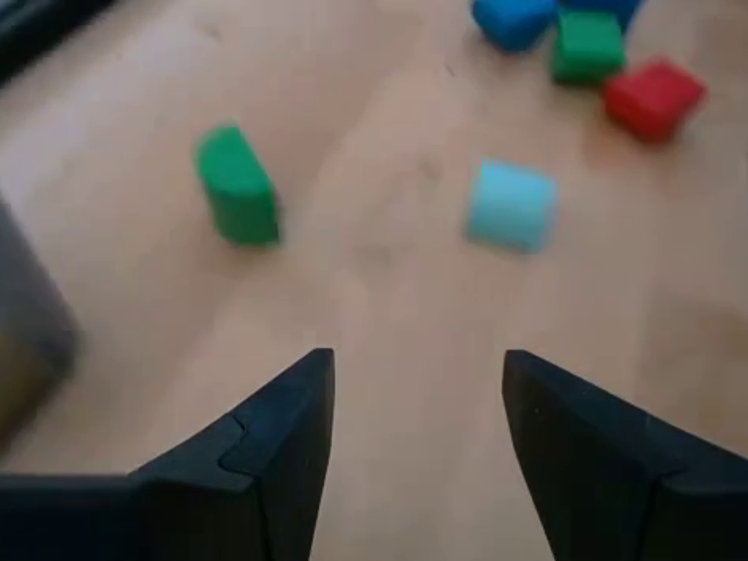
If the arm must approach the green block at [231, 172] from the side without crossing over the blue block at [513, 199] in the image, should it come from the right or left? left
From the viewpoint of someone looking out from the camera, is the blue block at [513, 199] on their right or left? right
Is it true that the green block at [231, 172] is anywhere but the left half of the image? no
